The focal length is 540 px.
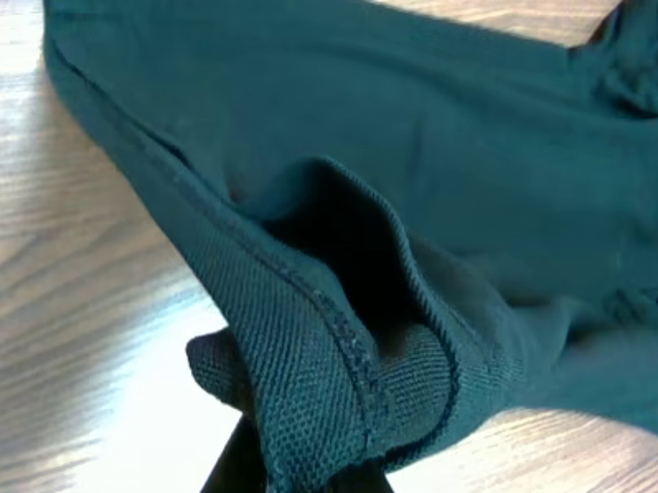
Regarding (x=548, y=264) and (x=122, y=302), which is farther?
(x=548, y=264)

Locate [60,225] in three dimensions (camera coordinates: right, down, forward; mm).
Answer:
(-154, -12, 298)

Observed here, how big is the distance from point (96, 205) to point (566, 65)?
1.207 ft

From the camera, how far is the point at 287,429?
3.16 inches

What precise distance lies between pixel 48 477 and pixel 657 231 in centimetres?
49.5

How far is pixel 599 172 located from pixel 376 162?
204mm

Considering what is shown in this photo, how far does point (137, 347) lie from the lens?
31.7 cm

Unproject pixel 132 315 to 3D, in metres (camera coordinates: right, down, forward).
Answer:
(-0.117, 0.041, 0.315)

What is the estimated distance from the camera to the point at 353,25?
36.0 cm

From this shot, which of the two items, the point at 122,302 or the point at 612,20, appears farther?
the point at 612,20

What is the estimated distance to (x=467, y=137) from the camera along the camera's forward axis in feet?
1.311

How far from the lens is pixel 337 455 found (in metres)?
0.070

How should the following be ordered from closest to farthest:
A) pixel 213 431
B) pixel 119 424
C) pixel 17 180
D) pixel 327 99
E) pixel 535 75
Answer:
pixel 17 180
pixel 119 424
pixel 213 431
pixel 327 99
pixel 535 75

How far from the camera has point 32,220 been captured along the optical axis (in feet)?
0.960

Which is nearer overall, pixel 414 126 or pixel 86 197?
pixel 86 197

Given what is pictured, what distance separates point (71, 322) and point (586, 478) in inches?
16.47

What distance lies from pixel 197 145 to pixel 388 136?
0.444 ft

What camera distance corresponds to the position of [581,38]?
441 millimetres

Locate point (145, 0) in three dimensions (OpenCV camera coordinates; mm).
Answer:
(-110, -147, 310)

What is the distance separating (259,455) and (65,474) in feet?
0.961

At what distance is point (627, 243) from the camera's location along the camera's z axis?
1.515 feet

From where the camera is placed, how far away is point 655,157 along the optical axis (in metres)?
0.470

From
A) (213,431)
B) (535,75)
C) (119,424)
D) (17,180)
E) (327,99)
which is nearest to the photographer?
(17,180)
